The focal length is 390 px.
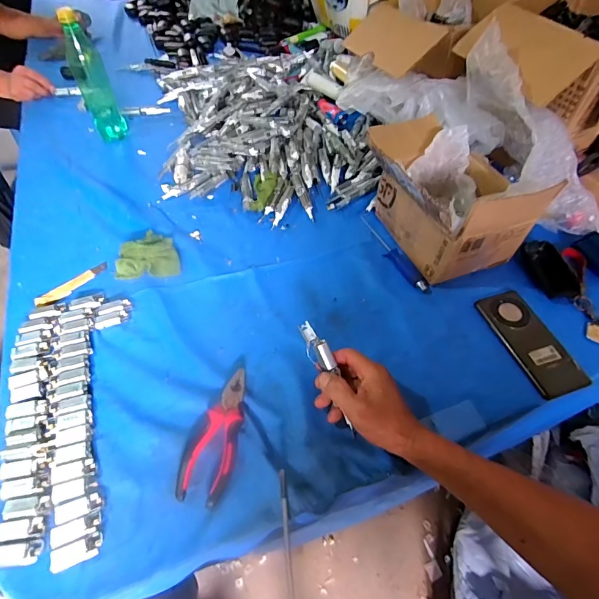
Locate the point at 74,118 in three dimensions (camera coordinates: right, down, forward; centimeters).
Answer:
(-52.7, -42.5, 90.3)

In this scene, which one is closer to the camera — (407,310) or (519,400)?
(519,400)

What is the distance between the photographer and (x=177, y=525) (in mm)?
414

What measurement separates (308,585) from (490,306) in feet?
2.512

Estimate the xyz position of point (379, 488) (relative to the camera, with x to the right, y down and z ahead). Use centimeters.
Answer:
(13.4, 31.7, 64.8)

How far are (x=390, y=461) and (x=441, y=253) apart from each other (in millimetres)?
294

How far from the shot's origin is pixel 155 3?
130.5 centimetres

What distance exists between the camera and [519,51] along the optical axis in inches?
22.72

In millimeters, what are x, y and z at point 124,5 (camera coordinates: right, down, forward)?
(-613, -1030, 1347)

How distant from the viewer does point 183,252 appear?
64.9 cm

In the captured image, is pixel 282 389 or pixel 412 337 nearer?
pixel 282 389

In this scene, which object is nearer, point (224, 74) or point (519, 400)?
point (519, 400)

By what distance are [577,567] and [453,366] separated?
0.246 metres

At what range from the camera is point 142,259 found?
0.616 metres

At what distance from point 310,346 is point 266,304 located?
14.1 cm

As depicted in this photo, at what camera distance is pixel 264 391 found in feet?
1.628

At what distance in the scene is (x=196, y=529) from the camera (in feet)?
1.355

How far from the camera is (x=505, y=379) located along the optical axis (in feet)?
1.686

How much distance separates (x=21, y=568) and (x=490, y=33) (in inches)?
35.06

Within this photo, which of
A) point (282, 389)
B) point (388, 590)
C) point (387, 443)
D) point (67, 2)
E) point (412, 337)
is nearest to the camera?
point (387, 443)

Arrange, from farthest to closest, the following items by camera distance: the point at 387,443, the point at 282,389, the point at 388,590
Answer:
the point at 388,590, the point at 282,389, the point at 387,443

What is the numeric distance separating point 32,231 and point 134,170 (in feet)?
0.728

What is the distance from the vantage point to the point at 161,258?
61.8 cm
